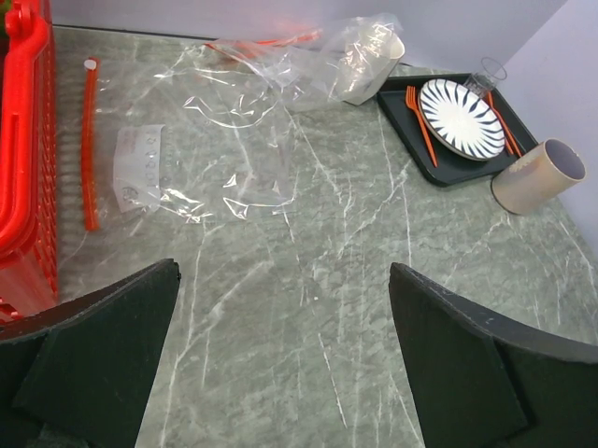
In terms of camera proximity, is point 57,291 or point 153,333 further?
point 57,291

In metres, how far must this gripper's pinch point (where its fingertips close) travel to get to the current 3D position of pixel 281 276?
0.308

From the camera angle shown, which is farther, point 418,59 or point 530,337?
point 418,59

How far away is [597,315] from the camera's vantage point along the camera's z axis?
0.614m

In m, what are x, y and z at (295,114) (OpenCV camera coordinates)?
(-0.003, -0.182, 0.593)

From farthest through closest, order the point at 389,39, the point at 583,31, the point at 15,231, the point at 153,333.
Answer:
the point at 583,31 → the point at 389,39 → the point at 15,231 → the point at 153,333

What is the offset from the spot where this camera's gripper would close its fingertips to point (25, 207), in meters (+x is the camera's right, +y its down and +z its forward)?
(-0.117, -0.026, 0.014)

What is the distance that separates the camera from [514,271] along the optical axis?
23.44 inches

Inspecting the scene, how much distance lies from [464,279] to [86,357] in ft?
1.827

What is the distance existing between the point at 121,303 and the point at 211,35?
2.092ft

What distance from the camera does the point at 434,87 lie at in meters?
0.738

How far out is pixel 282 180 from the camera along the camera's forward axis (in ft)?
1.716

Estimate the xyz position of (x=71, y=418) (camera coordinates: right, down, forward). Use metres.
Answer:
(-0.050, 0.043, 0.081)

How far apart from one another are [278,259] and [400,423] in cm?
23.9

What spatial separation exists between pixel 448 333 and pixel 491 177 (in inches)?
27.29

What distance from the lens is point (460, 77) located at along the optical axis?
0.786 metres

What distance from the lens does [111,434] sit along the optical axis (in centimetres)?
9.8

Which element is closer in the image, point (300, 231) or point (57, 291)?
point (57, 291)

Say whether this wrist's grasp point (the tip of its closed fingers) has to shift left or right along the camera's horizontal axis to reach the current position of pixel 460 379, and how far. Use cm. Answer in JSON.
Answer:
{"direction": "right", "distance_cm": 4.3}

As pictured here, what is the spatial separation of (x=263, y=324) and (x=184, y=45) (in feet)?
1.498

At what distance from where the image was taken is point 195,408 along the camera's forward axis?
1.177ft

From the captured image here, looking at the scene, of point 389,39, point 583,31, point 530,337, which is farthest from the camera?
point 583,31

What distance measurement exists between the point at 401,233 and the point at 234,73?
364 millimetres

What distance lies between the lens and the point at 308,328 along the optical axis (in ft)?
1.429

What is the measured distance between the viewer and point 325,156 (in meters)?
0.571

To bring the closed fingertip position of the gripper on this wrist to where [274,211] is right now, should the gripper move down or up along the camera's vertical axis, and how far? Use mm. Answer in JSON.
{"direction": "up", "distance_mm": 38}

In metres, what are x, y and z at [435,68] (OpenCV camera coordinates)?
(0.311, -0.356, 0.819)
